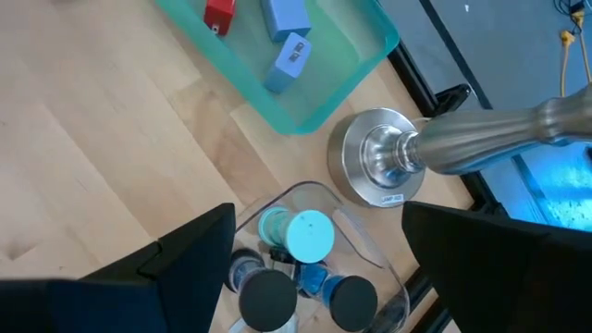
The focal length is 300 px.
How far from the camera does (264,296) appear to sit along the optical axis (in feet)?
0.763

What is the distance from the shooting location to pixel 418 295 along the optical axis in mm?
395

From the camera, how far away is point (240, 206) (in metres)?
0.334

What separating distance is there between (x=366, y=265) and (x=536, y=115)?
0.834 feet

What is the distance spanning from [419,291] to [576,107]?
0.294 meters

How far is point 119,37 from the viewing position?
30.6cm

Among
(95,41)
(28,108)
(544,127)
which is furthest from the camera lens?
(95,41)

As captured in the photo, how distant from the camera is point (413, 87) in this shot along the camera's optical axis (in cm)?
42.6

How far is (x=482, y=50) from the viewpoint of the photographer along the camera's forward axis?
174.6 centimetres

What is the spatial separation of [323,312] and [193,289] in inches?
12.76

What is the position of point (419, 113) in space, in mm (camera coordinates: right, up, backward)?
(183, 75, -439)

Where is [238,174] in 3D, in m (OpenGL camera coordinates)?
(-0.063, -0.011, -0.337)

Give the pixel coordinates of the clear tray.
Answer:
[371, 254]

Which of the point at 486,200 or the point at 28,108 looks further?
the point at 486,200

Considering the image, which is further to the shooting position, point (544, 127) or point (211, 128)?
point (211, 128)

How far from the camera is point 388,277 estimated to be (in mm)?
395

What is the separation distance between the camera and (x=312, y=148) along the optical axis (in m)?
0.374

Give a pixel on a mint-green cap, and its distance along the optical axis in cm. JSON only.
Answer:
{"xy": [310, 235], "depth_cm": 25.2}

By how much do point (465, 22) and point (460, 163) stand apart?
1.873m
